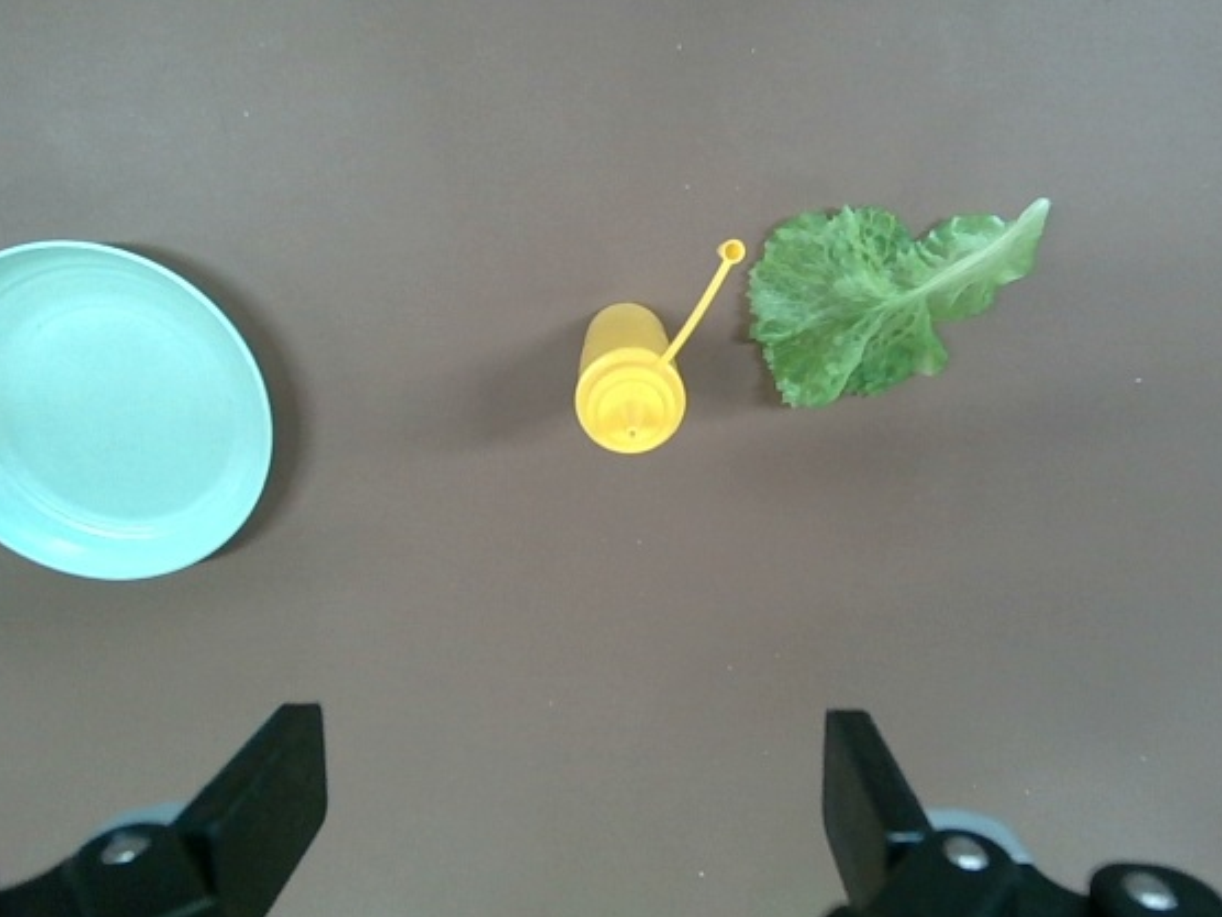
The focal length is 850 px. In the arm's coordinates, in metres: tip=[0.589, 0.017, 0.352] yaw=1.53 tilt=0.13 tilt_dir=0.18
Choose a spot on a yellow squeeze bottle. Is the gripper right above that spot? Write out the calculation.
Yellow squeeze bottle: pixel (629, 394)
Spot straight below the gripper: (593, 442)
Offset right in the picture ≈ 0.016 m
Offset up in the picture ≈ 0.021 m
Picture right, in the arm's axes = (cos(yaw), sin(yaw)) = (cos(1.53), sin(1.53)) = (0.041, 0.999)
Picture up, in the arm's axes = (-sin(yaw), cos(yaw)) = (-0.999, 0.041)
Move = offset right × picture right + offset up × picture up = 0.016 × (0.041, 0.999) + 0.021 × (-0.999, 0.041) = (-0.020, 0.017) m
Goal = tip + move = (0.589, 0.017) + (-0.020, 0.017) = (0.569, 0.034) m
Distance to move = √((-0.020)² + 0.017²) = 0.026 m
Lined up (within 0.02 m)? 0.026 ≥ 0.02, so no
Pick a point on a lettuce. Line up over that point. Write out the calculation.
Lettuce: pixel (849, 295)
Spot straight below the gripper: (593, 442)
Offset right in the picture ≈ 0.144 m
Offset up in the picture ≈ 0.047 m
Picture right, in the arm's axes = (cos(yaw), sin(yaw)) = (cos(1.53), sin(1.53)) = (0.041, 0.999)
Picture up, in the arm's axes = (-sin(yaw), cos(yaw)) = (-0.999, 0.041)
Move = offset right × picture right + offset up × picture up = 0.144 × (0.041, 0.999) + 0.047 × (-0.999, 0.041) = (-0.041, 0.146) m
Goal = tip + move = (0.589, 0.017) + (-0.041, 0.146) = (0.548, 0.163) m
Distance to move = √((-0.041)² + 0.146²) = 0.152 m
Lined up already (within 0.02 m)? 0.152 ≥ 0.02, so no
